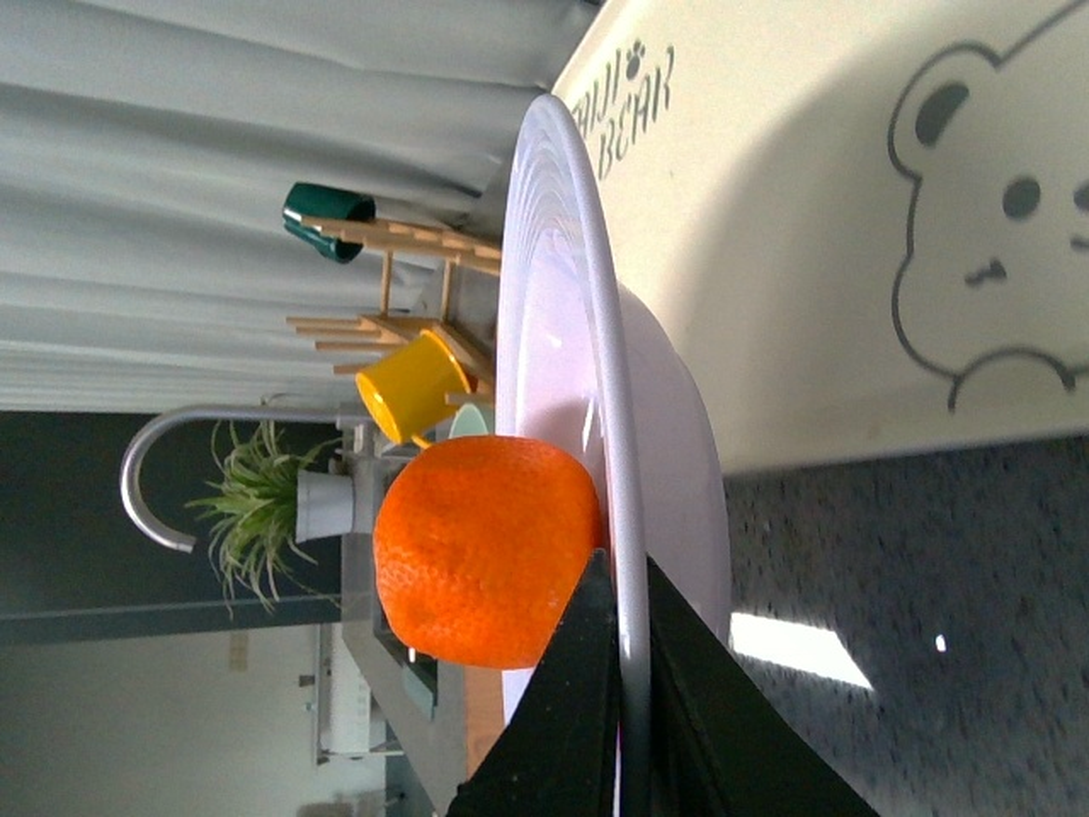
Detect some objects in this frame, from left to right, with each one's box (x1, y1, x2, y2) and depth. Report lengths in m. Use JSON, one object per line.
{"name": "white curtain", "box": [0, 0, 592, 412], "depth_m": 0.578}
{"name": "green potted plant", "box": [187, 420, 354, 609], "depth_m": 1.468}
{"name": "green mug", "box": [282, 182, 376, 264], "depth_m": 0.633}
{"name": "yellow mug", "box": [356, 330, 471, 448], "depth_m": 0.508}
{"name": "orange fruit", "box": [373, 436, 602, 669], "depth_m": 0.148}
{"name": "beige bear placemat", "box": [555, 0, 1089, 473], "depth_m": 0.205}

